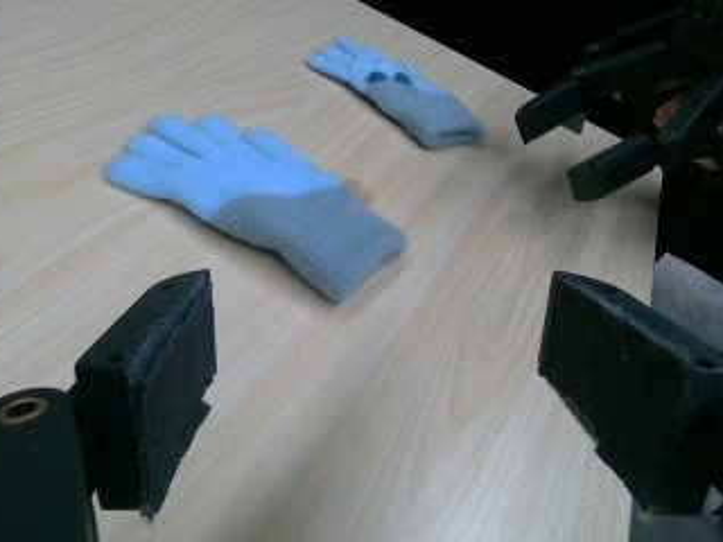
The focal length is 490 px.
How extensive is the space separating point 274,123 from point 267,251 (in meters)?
0.105

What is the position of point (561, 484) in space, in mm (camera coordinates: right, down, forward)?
(72, 77, 179)

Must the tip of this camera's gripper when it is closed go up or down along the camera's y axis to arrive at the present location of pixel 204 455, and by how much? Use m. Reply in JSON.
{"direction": "down", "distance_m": 0.049}

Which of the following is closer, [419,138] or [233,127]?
[233,127]

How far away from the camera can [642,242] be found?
12.55 inches

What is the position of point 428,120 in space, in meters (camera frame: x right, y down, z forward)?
(0.042, -0.096, 0.314)

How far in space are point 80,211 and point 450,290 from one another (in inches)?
6.48

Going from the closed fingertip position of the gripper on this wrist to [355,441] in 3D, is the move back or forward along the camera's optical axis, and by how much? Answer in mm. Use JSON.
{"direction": "forward", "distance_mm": 51}

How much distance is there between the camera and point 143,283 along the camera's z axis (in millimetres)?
181

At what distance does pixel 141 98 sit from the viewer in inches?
10.17

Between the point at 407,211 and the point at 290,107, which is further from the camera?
the point at 290,107

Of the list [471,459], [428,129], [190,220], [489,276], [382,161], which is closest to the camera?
[471,459]

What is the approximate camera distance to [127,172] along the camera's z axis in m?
0.209

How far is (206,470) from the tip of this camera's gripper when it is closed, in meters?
0.078

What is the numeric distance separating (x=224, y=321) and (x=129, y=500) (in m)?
0.113

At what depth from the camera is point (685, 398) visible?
2.71 inches

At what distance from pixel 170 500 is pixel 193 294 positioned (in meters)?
0.080

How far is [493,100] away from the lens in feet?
1.317

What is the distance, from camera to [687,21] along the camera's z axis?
0.276 metres

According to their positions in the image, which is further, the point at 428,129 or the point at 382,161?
the point at 428,129

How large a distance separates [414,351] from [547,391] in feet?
0.193

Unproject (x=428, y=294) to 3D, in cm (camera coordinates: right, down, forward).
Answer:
(3.0, 1.1, 22.5)

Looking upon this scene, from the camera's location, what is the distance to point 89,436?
6.5cm

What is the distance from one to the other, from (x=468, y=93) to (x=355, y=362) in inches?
11.27

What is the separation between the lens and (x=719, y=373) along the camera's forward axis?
0.221ft

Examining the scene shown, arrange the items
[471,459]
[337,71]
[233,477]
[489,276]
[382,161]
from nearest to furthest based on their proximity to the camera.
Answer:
[233,477] < [471,459] < [489,276] < [382,161] < [337,71]

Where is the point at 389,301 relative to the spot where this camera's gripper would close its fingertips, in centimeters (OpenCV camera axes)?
(0.8, 0.6, 10.1)
